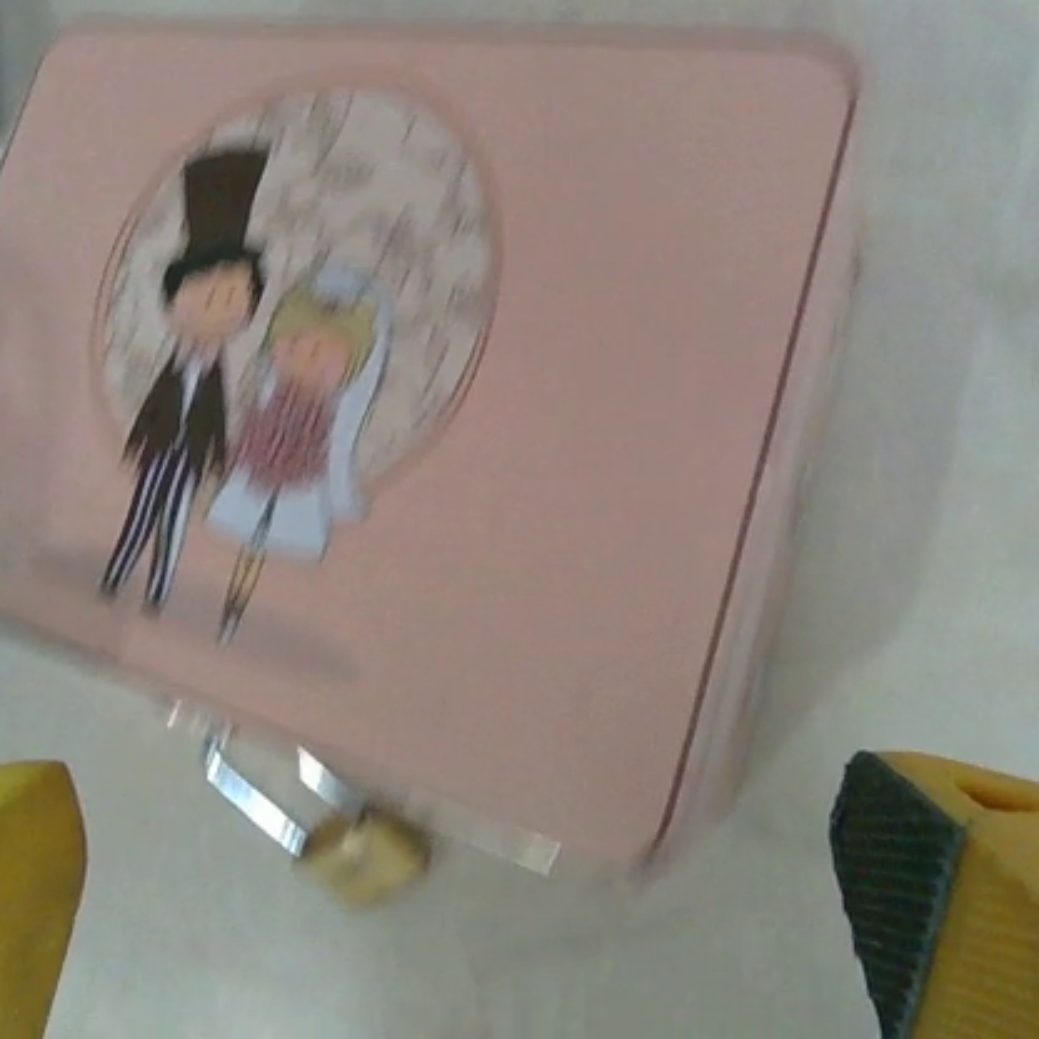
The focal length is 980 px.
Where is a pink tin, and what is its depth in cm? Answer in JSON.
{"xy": [375, 383], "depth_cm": 22.9}
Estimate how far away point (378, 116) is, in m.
0.245
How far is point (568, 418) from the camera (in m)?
0.208
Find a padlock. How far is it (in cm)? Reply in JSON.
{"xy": [365, 852], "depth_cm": 27.4}
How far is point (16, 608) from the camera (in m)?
0.258
